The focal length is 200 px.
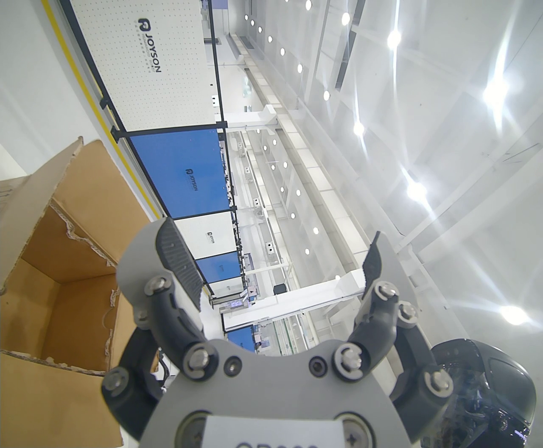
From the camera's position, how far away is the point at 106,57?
1563 millimetres

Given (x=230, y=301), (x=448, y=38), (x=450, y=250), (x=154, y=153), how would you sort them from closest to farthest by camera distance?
(x=154, y=153) → (x=448, y=38) → (x=450, y=250) → (x=230, y=301)

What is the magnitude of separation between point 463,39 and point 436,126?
5.002 feet

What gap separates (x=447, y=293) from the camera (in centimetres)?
454.7

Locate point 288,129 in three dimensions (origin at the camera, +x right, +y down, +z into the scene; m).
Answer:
(0.441, -3.836, 8.158)

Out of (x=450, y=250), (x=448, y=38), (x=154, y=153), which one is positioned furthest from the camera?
(x=450, y=250)

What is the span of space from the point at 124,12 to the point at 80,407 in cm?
236.8

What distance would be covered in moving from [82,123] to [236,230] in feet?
8.61

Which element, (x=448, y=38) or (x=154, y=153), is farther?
(x=448, y=38)

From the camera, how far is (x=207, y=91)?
198.4 cm

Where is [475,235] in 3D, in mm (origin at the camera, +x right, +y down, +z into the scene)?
(3892, 229, 3774)

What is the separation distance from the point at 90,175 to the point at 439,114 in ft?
17.81

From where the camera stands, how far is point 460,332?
4.28 metres

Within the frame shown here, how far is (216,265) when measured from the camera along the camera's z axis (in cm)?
462.7

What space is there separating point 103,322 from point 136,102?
7.350 feet

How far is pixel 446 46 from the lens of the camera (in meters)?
3.29

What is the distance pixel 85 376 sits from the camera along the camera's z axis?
0.987 feet

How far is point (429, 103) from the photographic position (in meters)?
3.96

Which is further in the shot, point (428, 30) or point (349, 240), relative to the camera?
point (349, 240)

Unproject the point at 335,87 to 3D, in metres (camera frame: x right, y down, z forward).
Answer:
(1.785, -4.225, 6.148)

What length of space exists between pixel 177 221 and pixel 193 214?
30.8 centimetres

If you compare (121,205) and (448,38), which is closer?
(121,205)

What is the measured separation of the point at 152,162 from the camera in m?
2.39
